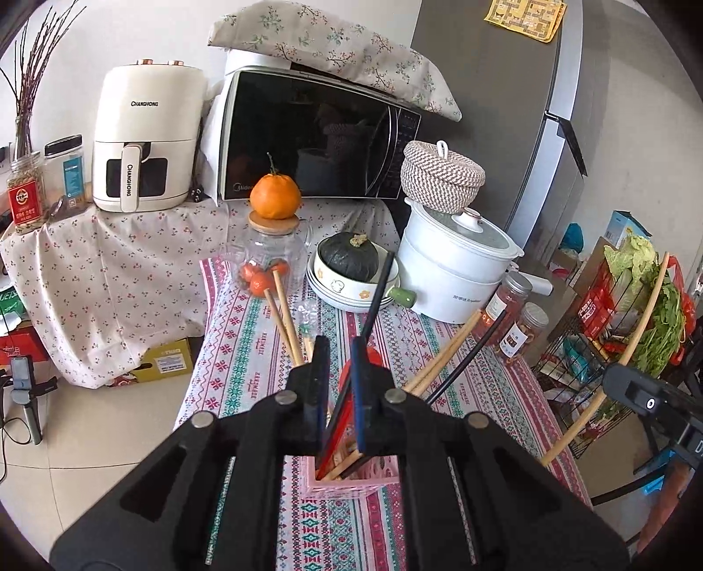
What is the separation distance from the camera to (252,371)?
319mm

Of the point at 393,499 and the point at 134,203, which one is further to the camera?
the point at 134,203

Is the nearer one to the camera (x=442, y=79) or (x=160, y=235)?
(x=160, y=235)

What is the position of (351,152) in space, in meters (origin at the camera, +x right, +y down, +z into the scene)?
(0.026, -0.268, 0.541)

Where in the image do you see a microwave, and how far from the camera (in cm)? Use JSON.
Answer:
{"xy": [317, 136], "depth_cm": 47.4}

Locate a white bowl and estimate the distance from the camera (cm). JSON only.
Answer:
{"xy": [346, 301], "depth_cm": 43.2}

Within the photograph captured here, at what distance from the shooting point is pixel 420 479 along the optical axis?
41mm

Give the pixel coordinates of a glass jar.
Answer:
[270, 255]

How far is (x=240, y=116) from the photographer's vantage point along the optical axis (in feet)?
1.210

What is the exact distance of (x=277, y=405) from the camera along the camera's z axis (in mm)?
70

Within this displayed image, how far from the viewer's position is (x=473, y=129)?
609mm

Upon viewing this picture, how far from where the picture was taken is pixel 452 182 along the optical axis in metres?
0.414

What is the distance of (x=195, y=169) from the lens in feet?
1.553

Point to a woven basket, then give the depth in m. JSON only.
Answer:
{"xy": [442, 178], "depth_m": 0.416}

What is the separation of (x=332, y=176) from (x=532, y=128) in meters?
0.527

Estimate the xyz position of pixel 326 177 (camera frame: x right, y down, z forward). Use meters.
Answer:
(-0.028, -0.210, 0.546)

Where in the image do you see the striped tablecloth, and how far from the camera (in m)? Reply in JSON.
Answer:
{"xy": [462, 387], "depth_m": 0.370}

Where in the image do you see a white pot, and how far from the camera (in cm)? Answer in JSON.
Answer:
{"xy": [457, 272], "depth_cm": 41.7}

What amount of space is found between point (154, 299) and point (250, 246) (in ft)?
1.007

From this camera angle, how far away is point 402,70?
439 mm

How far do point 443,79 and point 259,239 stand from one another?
558 mm

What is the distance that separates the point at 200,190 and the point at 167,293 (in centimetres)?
23.6

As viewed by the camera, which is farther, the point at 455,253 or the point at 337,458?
the point at 455,253
